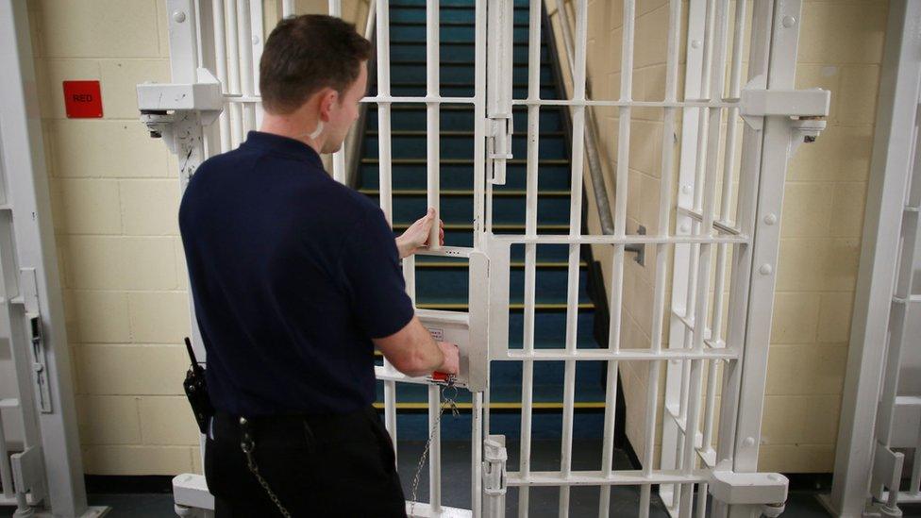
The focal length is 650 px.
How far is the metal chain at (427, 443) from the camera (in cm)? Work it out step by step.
Edge pixels: (451, 379), (412, 517)
Real size ≈ 41.5 cm
Size in pixels = √((451 - 412)² + (517 - 379)²) = 143 px
Distance = focal length · real size / size in pixels = 650 · 41.5 / 143 = 188.6 cm
